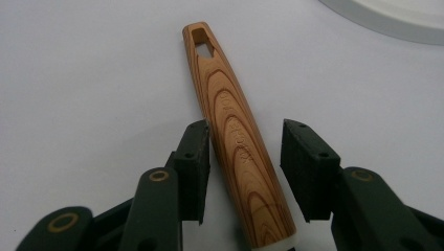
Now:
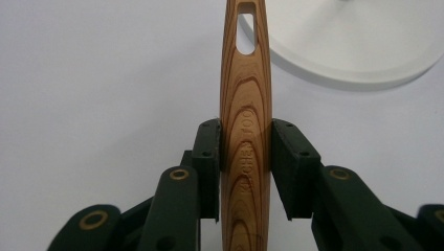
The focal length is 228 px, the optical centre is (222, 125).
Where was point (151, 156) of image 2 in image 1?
[157, 120]
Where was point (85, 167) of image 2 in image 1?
[66, 131]
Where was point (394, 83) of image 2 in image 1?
out of view
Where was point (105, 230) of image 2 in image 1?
on the gripper
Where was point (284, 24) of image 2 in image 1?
out of view
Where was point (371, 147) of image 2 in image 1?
out of view
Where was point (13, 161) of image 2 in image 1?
out of view
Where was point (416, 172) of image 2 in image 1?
out of view
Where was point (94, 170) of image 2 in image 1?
[79, 136]
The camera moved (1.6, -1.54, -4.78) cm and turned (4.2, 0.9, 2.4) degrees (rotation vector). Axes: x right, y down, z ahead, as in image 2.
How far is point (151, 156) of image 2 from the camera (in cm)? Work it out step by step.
In image 1: (157, 120)
Lens distortion: small
Corrected for the turn = (157, 120) rotated by (-4.2, -0.9, -2.4) degrees = (153, 140)
Shift in y = 140 - 156 = -16 px
Pixels from centre = 140 - 125 = 15 px
Depth = (focal length * move down - pixels from centre * move ahead) / shift = (228 * (-1.54) - 15 * (-4.78)) / (-16) = (-351.12 - (-71.7)) / (-16) = -279.42 / (-16) = 17.5 cm
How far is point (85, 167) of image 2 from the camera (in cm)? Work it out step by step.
In image 1: (66, 131)
Lens distortion: small
Corrected for the turn = (66, 131) rotated by (-4.2, -0.9, -2.4) degrees = (61, 155)
Shift in x = 61 - 85 = -24 px
Pixels from centre = 61 - 222 = -161 px
Depth = (focal length * move right - pixels from centre * move ahead) / shift = (228 * 1.6 - (-161) * (-4.78)) / (-24) = (364.8 - 769.58) / (-24) = -404.78 / (-24) = 16.9 cm
